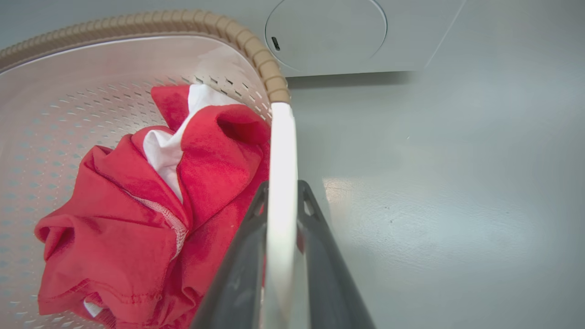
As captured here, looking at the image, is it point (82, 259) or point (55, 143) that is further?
point (55, 143)

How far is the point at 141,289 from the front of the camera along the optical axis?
0.142 metres

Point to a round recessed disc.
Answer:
(325, 32)

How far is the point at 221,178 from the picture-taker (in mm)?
168

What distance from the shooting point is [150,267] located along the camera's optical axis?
14.8cm

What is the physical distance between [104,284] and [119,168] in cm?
8.4

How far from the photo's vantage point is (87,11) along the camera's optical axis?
0.222 metres

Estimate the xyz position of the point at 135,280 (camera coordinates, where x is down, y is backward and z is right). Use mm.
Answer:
(64, -142, -102)

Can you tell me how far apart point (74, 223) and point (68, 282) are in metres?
0.042

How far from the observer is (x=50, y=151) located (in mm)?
211

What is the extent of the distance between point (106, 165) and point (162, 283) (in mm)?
104

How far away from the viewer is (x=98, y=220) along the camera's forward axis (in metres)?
0.157

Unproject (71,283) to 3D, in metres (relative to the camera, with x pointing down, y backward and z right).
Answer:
(0.071, -0.149, -0.155)

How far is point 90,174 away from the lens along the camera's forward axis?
17.5cm

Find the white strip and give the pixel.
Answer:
[282,151]

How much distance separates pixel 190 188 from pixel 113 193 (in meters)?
0.058

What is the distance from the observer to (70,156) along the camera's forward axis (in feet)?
0.704
